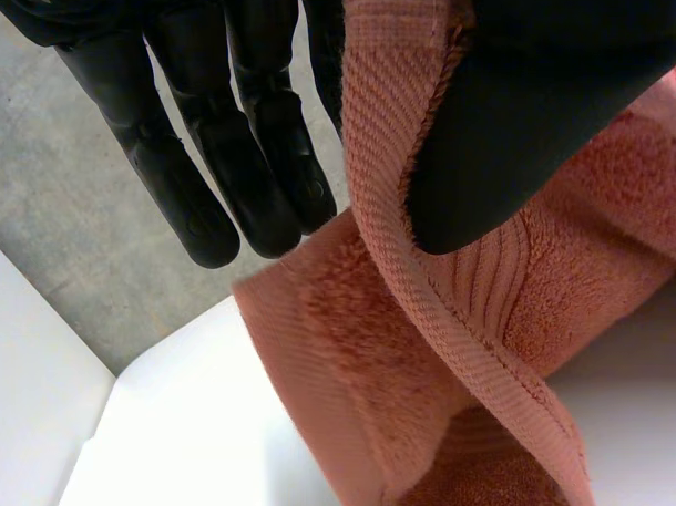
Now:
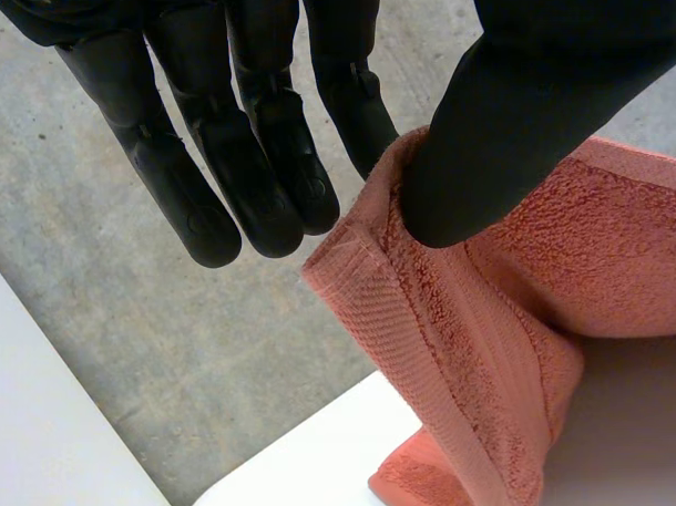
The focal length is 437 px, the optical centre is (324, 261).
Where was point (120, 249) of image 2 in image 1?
[34, 124]
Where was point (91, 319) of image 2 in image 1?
[11, 194]
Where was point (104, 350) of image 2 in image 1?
[28, 225]
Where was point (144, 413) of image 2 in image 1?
[75, 286]
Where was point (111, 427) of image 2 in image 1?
[42, 298]
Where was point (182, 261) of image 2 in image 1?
[102, 139]
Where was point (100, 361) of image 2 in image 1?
[25, 236]
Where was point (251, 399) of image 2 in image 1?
[178, 275]
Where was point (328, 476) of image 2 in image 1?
[240, 334]
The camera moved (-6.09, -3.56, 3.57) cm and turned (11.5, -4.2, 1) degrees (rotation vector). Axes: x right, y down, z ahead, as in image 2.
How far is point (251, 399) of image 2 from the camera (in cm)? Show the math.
Match in image 1: (178, 275)
Lens distortion: small
Corrected for the turn = (178, 275) rotated by (-11.5, 4.2, -1) degrees = (210, 366)
Disparity in x = 210 - 251 = -41 px
Pixels from centre = 210 - 324 = -114 px
Depth = (focal length · move right - pixels from centre · move ahead) / disparity = (437 · (-6.09) - (-114) · 3.57) / (-41) = (-2661.33 - (-406.98)) / (-41) = -2254.35 / (-41) = 55.0 cm
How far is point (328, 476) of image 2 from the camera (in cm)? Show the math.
Match in image 1: (240, 334)
Lens distortion: small
Corrected for the turn = (240, 334) rotated by (-11.5, 4.2, -1) degrees = (271, 428)
Disparity in x = 271 - 328 = -57 px
Pixels from centre = 271 - 324 = -53 px
Depth = (focal length · move right - pixels from centre · move ahead) / disparity = (437 · (-6.09) - (-53) · 3.57) / (-57) = (-2661.33 - (-189.21)) / (-57) = -2472.12 / (-57) = 43.4 cm
